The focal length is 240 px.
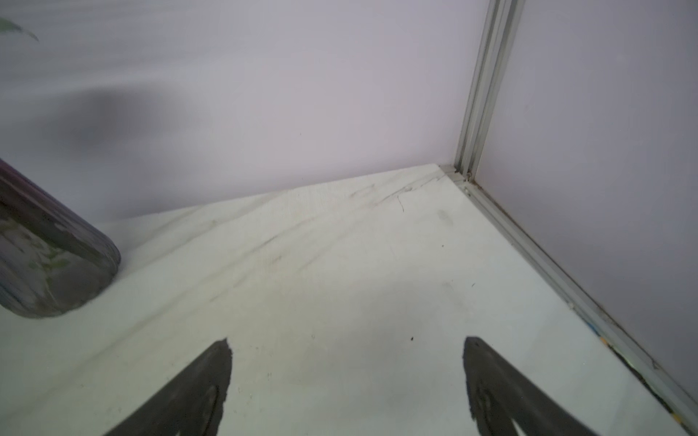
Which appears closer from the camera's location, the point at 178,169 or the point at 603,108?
the point at 603,108

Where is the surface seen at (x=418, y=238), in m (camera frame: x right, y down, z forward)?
(0.101, 0.033, 0.335)

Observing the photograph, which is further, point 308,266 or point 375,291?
point 308,266

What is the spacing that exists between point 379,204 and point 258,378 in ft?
0.88

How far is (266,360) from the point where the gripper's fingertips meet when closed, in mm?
177

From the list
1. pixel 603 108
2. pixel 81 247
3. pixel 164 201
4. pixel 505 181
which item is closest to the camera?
pixel 603 108

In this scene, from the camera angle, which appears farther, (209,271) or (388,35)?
(388,35)

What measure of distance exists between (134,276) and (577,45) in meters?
0.57

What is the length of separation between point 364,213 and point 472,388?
298 mm

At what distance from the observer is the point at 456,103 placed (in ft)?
1.40

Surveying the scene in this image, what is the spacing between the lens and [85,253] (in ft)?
0.91

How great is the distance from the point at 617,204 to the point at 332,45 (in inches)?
14.86

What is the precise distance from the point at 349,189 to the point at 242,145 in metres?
0.19

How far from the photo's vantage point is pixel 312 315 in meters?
0.26

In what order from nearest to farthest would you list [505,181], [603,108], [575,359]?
[575,359], [603,108], [505,181]

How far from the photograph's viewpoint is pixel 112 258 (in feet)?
1.00

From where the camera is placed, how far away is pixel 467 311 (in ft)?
0.84

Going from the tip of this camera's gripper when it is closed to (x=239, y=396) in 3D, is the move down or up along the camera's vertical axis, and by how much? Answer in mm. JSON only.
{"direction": "down", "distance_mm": 98}

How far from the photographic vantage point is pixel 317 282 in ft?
0.96

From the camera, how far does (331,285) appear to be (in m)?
0.29

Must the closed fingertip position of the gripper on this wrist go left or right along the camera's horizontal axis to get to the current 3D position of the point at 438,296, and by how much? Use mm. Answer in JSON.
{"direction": "right", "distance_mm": 103}

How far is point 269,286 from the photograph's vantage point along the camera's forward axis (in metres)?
0.29

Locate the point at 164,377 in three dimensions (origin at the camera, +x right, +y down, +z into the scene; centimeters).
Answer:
(-16.6, 14.1, 22.5)

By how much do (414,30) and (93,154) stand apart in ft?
1.68

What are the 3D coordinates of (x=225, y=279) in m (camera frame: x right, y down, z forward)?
(-0.148, 0.076, 0.304)

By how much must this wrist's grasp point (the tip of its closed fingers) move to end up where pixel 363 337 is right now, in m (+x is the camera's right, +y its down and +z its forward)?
(0.018, 0.064, 0.148)

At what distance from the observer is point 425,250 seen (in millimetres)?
318
